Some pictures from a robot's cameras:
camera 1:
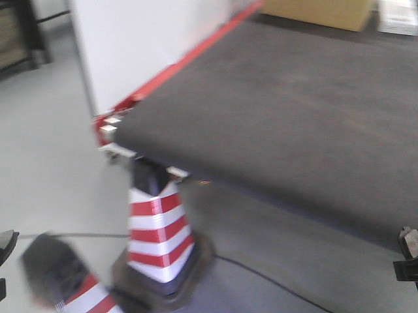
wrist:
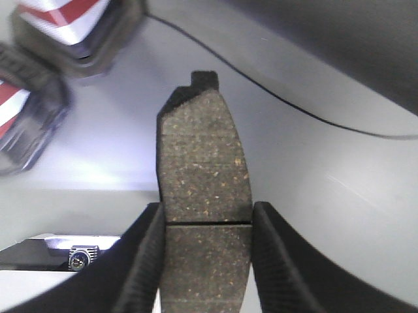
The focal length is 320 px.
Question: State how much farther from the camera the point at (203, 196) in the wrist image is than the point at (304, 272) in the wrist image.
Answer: approx. 0.041 m

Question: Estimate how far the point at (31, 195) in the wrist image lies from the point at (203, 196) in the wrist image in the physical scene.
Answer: approx. 1.050 m

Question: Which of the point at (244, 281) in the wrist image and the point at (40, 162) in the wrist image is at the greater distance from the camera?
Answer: the point at (40, 162) in the wrist image

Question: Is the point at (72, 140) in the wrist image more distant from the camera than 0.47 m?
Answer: yes

